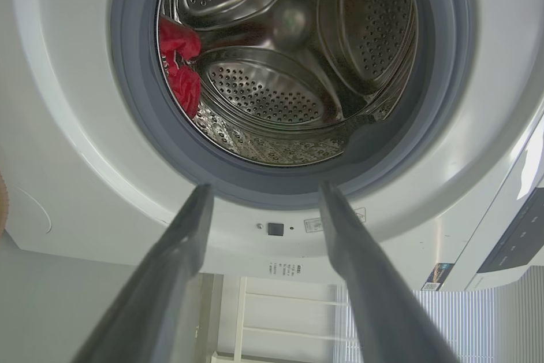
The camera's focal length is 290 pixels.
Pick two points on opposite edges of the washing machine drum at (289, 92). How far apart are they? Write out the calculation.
True size ≈ 34.6 cm
Edge pixels: (122, 92), (459, 92)
Size in pixels = 459 - 122 = 337 px
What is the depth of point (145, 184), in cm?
38.3
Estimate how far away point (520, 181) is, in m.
0.30
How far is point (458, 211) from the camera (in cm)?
33.1
